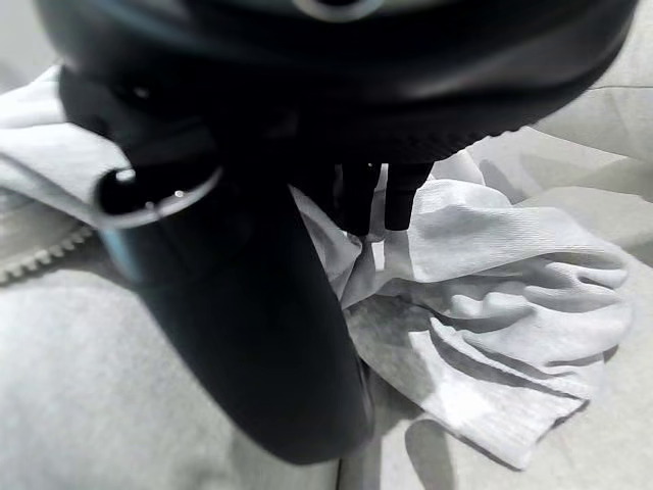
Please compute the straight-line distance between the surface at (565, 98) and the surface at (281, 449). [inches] 4.3 in
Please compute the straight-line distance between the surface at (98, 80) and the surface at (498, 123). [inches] 2.9 in
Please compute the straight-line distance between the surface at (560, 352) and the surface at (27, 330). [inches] 8.5 in
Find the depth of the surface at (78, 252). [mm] 97 mm
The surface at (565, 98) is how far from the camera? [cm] 5.9 cm
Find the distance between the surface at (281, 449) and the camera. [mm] 88 mm
